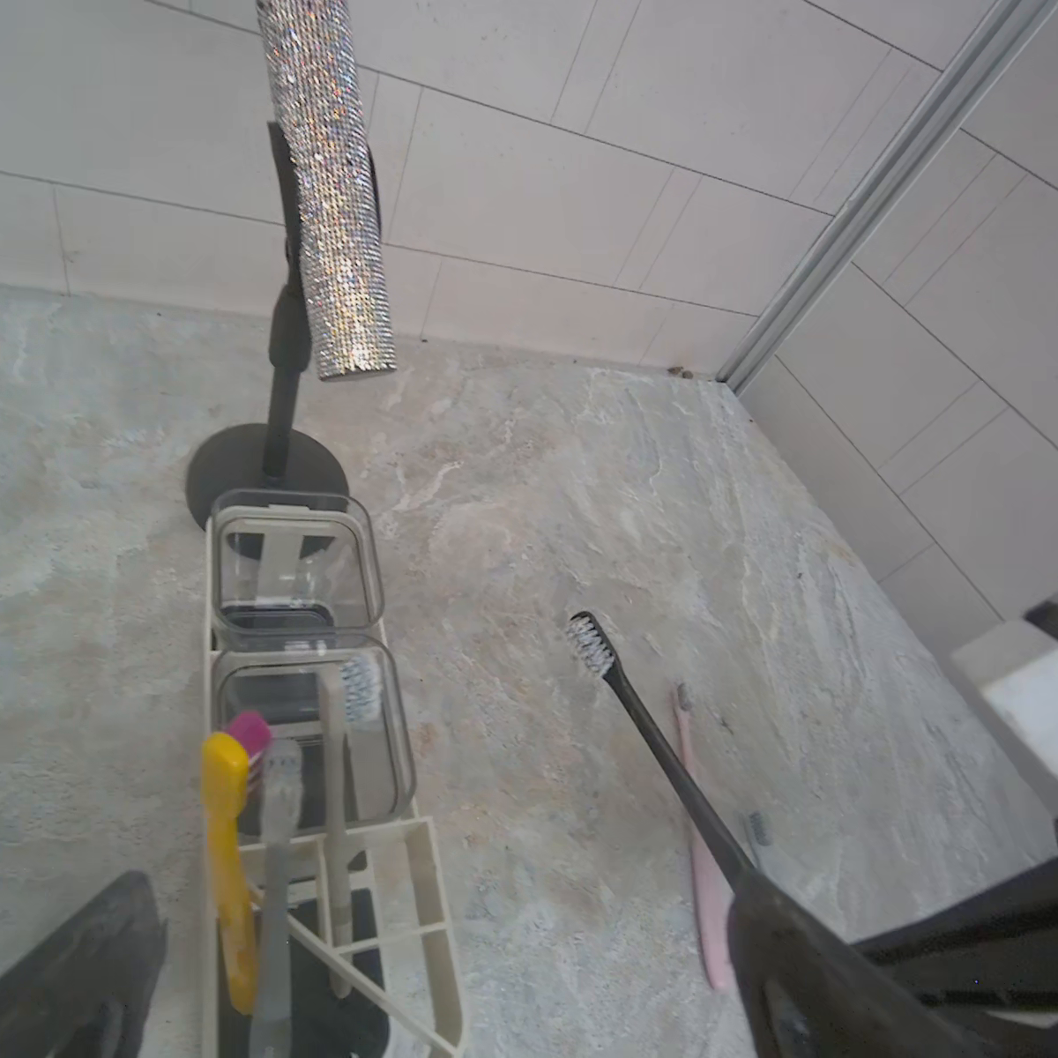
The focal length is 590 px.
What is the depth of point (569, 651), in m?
0.43
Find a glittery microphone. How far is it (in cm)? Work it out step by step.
Location: (359, 332)
Endpoints: (298, 189), (373, 177)
Apparent size = √((373 - 298)² + (189 - 177)²) = 76 px
Real size ≈ 3.2 cm
Distance from the camera = focal length × real size / apparent size = 590 × 3.2 / 76 = 24.8 cm
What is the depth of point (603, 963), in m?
0.32
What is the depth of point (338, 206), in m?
0.25
